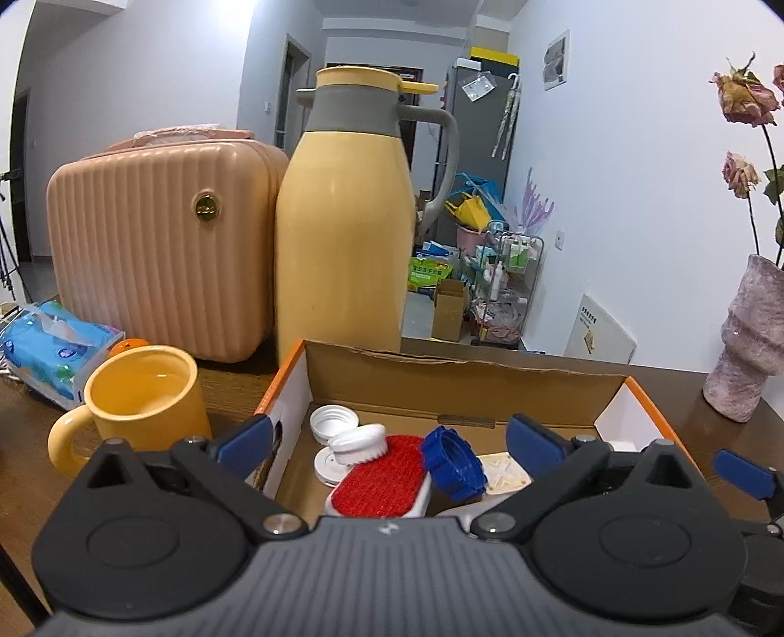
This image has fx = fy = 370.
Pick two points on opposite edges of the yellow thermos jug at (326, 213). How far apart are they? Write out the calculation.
Physical size ~ 13.1 cm
Opposite edges: (277, 204), (414, 230)
Size in the image = sqrt((414 - 277)**2 + (230 - 204)**2) = 139 px
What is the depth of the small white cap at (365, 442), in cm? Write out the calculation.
Physical size ~ 3.7 cm
Opposite edges: (333, 453), (385, 437)
Size in the image = sqrt((385 - 333)**2 + (453 - 437)**2) = 54 px
Depth = focal length * physical size / size in the image = 370 * 3.7 / 54 = 25.4 cm
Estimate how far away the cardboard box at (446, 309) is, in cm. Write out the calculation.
Physical size ~ 16.7 cm
Opposite edges: (435, 308), (464, 312)
Size in the image = sqrt((464 - 435)**2 + (312 - 308)**2) = 29 px
Depth = focal length * physical size / size in the image = 370 * 16.7 / 29 = 213.1 cm
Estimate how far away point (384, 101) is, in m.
0.283
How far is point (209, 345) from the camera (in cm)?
35.2
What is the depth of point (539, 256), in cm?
181.3
